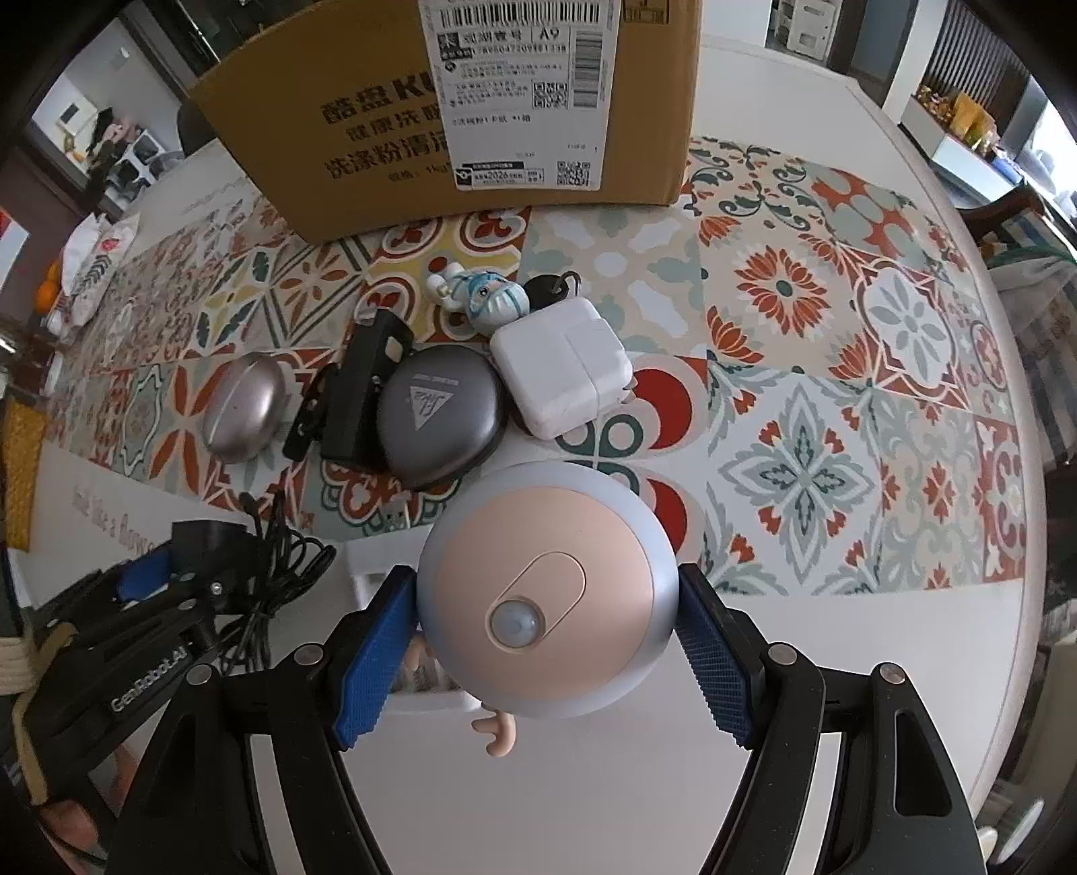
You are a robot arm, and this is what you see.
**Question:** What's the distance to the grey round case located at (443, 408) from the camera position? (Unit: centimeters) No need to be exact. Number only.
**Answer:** 15

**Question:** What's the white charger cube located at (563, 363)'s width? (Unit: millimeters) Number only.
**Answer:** 44

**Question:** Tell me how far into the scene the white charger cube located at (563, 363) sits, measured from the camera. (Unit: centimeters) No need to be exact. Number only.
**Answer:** 15

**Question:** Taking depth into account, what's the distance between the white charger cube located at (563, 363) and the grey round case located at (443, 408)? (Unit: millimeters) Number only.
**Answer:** 47

